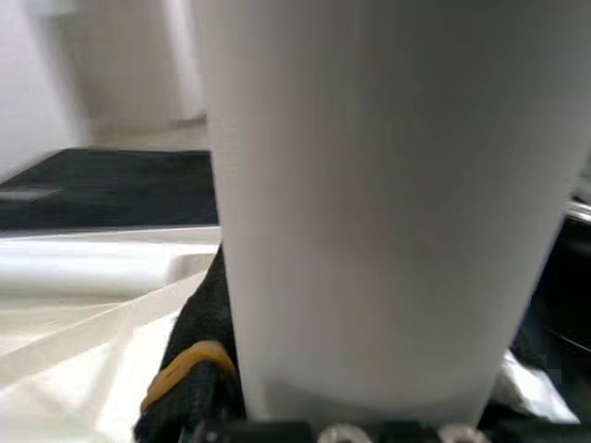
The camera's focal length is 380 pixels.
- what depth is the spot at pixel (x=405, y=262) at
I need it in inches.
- It's roughly 2 inches from the lens.
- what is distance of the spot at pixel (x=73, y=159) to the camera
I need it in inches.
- It's 29 inches away.
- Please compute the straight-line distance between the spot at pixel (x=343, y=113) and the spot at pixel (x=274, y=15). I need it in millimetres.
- Somewhere around 14 millimetres.
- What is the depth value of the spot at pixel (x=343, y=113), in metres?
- Its depth is about 0.04 metres.
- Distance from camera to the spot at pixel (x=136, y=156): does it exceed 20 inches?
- yes
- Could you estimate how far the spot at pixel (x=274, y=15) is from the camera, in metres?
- Roughly 0.04 metres from the viewpoint.
